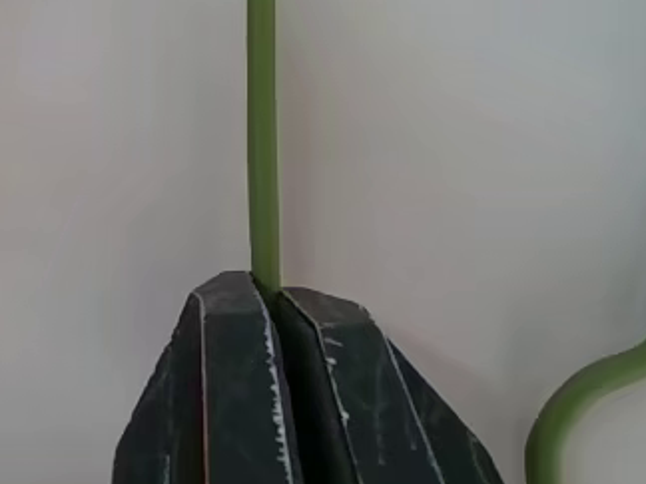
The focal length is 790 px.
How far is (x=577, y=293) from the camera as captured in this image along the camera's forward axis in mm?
116

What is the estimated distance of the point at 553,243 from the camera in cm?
11.8

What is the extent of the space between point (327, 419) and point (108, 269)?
5.4 cm

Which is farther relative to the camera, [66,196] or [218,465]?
[66,196]

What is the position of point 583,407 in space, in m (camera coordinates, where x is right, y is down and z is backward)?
(0.034, 0.022, -0.111)

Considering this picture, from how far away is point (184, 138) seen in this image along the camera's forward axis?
117 mm

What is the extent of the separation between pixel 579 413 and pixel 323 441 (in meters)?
0.06

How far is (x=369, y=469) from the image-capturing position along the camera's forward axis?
6.3 cm

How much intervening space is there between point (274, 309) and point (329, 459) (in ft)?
0.08

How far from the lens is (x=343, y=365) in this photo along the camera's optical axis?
0.235ft

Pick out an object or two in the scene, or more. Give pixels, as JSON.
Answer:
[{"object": "wire hanger", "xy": [262, 22]}]

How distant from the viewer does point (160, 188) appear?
115 mm

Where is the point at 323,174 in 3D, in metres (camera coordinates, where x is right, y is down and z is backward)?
(0.000, -0.010, -0.116)

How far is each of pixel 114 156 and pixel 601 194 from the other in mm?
72

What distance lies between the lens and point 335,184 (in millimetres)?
116

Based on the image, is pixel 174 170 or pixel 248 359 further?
pixel 174 170

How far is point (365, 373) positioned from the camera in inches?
2.81

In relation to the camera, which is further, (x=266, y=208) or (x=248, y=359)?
(x=266, y=208)
